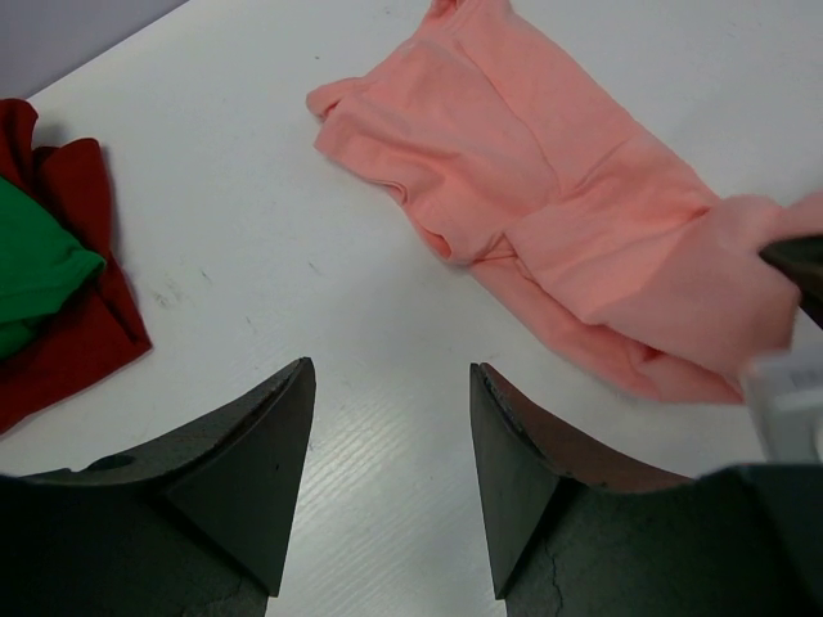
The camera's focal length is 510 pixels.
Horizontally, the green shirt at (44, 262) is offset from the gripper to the left.
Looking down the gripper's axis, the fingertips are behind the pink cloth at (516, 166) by 25 centimetres.
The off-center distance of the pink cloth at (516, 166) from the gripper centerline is 8 centimetres to the right.
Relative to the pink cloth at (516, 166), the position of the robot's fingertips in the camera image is lower.
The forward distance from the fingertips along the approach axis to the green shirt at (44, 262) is 17 centimetres.
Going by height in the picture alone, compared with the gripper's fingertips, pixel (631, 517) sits lower.
